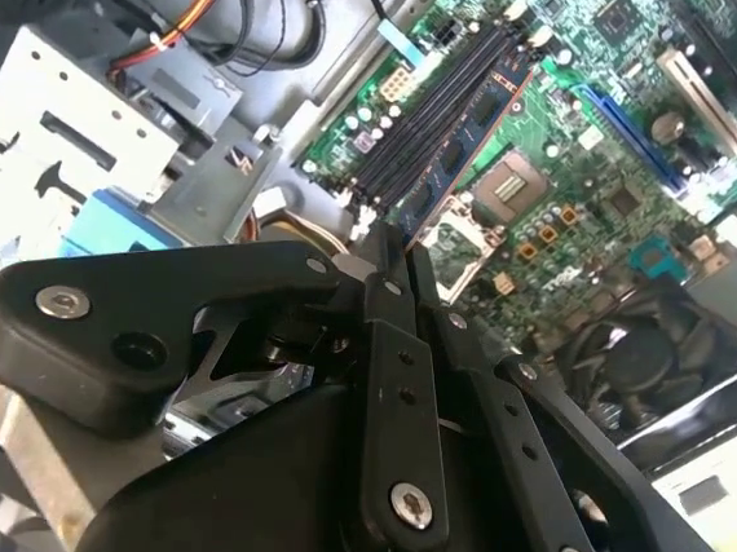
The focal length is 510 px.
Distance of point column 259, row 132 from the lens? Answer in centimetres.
Roughly 32.4 cm from the viewpoint.
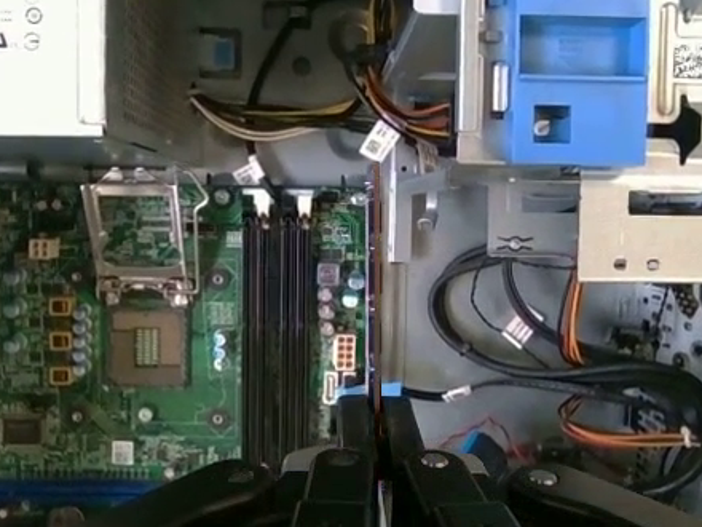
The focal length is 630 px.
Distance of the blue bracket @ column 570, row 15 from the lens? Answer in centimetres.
Roughly 17.7 cm from the viewpoint.
